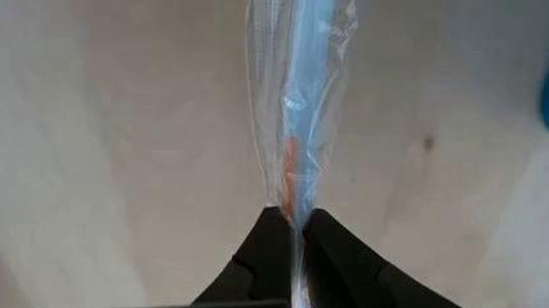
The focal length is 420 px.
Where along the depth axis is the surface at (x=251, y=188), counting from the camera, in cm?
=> 14 centimetres
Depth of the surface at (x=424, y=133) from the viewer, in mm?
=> 141 millimetres
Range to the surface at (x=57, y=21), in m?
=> 0.10 metres
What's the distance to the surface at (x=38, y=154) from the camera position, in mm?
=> 122 millimetres
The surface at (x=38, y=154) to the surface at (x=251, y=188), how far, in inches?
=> 3 inches
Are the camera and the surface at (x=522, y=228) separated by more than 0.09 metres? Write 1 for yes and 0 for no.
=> 1
